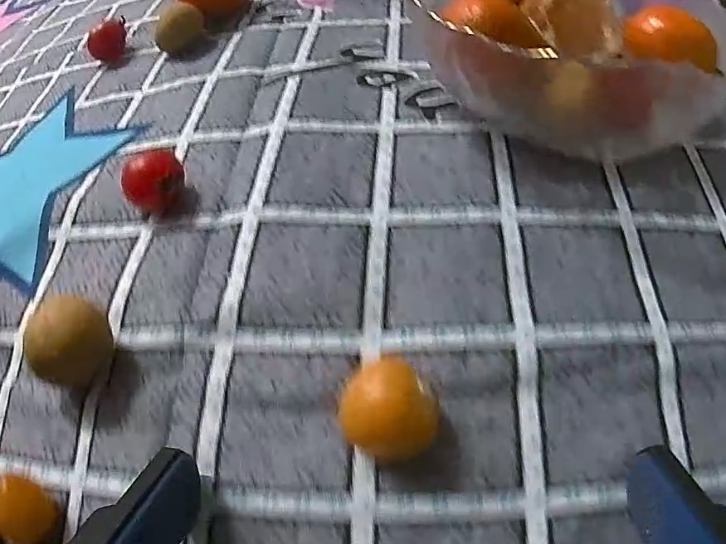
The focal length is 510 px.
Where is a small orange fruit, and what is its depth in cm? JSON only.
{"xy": [389, 409], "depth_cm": 10.4}
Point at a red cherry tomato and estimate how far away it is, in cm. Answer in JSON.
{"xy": [154, 173], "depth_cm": 14.5}
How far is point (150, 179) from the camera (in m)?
0.14
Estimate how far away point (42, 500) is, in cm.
9.8
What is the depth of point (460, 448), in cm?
11.6
